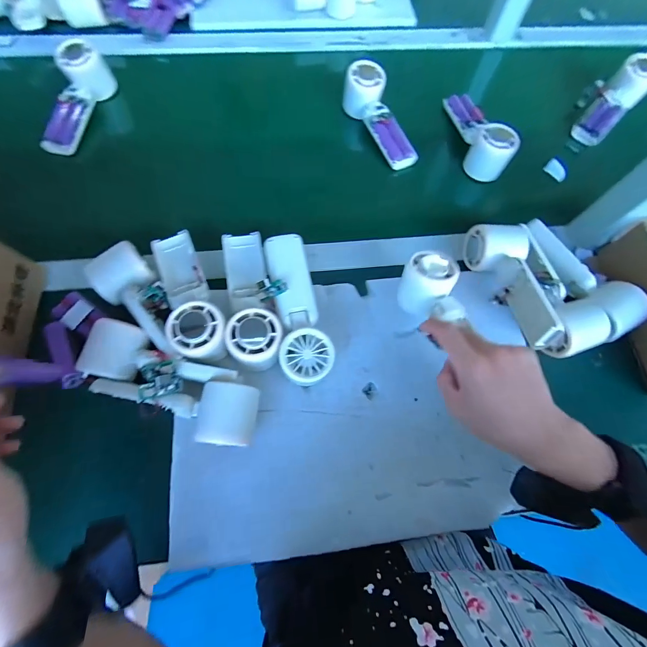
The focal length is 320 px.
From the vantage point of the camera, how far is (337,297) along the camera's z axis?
0.395 meters

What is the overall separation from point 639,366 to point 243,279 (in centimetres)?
48.6

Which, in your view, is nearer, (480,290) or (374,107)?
(480,290)

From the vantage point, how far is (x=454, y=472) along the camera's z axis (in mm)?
338

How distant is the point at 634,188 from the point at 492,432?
0.346 metres

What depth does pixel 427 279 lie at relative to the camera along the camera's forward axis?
34.4 cm

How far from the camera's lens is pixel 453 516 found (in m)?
0.325

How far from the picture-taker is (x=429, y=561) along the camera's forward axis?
0.331 m

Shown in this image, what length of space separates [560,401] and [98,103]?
2.599 ft

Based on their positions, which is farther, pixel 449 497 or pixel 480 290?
pixel 480 290

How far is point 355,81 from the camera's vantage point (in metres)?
0.479

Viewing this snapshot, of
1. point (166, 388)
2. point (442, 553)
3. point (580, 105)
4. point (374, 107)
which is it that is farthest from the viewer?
point (580, 105)

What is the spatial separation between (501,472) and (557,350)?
6.03 inches

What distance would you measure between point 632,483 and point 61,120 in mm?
768

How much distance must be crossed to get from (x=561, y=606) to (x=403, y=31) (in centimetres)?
81.9

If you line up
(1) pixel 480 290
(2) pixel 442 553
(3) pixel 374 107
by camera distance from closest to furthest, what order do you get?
1. (2) pixel 442 553
2. (1) pixel 480 290
3. (3) pixel 374 107

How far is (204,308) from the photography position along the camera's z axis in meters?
0.328

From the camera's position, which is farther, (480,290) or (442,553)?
(480,290)

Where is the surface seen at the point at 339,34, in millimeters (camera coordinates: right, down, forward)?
(28, -524, 587)

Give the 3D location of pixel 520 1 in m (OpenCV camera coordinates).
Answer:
(0.332, -0.542, 0.544)

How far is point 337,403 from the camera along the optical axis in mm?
357

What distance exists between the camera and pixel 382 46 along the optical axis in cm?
61.0

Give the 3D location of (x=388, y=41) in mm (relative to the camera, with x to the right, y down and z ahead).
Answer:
(122, -526, 605)
